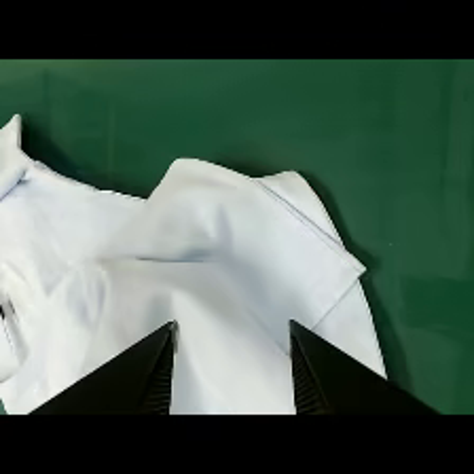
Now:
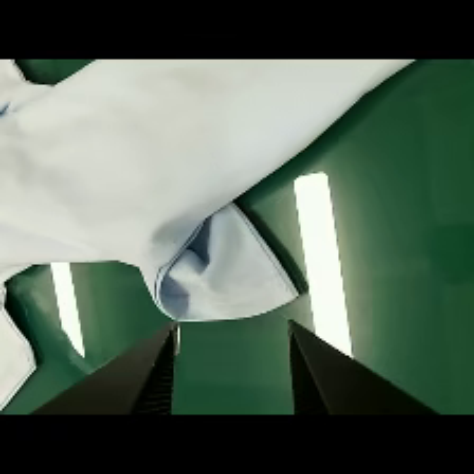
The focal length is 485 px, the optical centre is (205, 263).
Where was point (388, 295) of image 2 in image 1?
out of view
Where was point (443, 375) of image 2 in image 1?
out of view
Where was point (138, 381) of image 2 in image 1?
on the gripper
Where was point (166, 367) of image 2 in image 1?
on the gripper
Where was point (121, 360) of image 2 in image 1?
on the gripper
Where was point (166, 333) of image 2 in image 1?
on the gripper
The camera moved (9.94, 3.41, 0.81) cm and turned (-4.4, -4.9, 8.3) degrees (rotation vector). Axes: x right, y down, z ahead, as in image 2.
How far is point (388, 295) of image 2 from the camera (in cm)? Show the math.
Match in image 1: out of view, so can't triangulate
Depth ≈ 29.3 cm
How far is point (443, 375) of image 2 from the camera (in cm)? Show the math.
Match in image 1: out of view, so can't triangulate
Depth ≈ 28.5 cm
